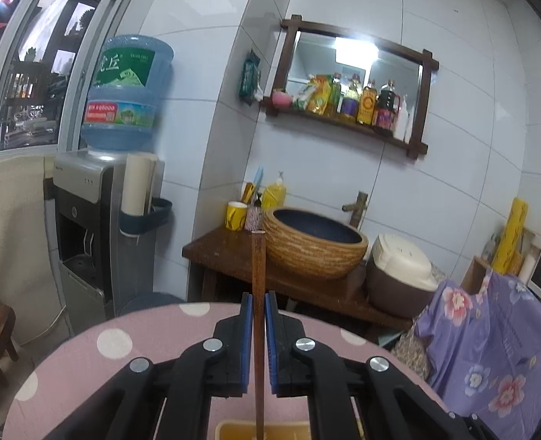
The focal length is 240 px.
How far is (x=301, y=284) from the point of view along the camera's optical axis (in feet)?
2.294

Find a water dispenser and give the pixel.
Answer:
(103,226)

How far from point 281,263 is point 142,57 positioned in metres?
0.790

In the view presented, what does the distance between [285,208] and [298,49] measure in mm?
802

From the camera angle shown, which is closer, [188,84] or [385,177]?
[188,84]

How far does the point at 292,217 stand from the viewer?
38.05 inches

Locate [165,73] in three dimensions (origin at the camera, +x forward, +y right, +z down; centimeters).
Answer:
(63.3, -34.5, -50.5)

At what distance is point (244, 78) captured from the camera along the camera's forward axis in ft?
2.467

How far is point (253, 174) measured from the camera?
3.700 feet

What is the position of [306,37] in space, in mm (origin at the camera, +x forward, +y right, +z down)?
(916, 189, -909)

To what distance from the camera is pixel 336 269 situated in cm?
71.2

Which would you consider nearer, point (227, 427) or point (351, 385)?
point (351, 385)

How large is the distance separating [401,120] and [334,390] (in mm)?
1060

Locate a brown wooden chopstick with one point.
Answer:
(258, 272)

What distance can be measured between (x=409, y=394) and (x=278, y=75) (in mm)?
1179

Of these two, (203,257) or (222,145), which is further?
(222,145)

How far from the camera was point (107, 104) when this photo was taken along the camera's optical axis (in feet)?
1.690

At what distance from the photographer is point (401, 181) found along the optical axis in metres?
0.968

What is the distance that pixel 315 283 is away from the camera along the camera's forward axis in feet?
2.376
